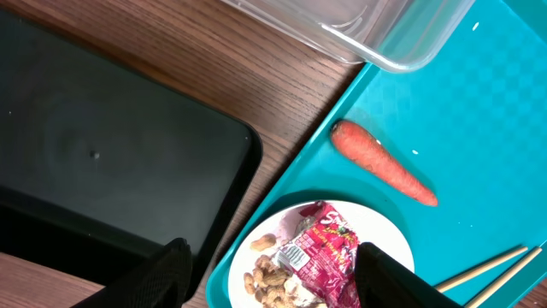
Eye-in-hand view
Suppose the picture were reflected as in a mirror. Where would the red wrapper sit relative to the gripper, right or left?
Answer:
left
Between the plate at (377, 231) and the image centre, which has the smaller pixel x-coordinate, the object or the centre?
Answer:
the centre
